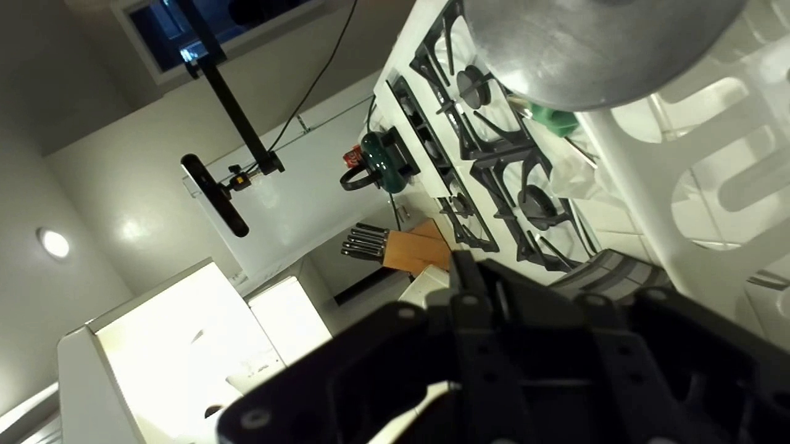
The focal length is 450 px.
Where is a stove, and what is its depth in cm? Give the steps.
Position in the image: (489, 162)
Edges: (405, 25), (539, 266)
Span in pixels = sqrt((539 - 405)**2 + (266 - 25)**2) = 276 px
True span ~ 49.7 cm
Depth = focal length * true span / span in pixels = 450 * 49.7 / 276 = 81.0 cm
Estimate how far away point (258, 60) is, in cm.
282.2
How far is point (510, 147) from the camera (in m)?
0.68
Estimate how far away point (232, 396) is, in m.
0.98
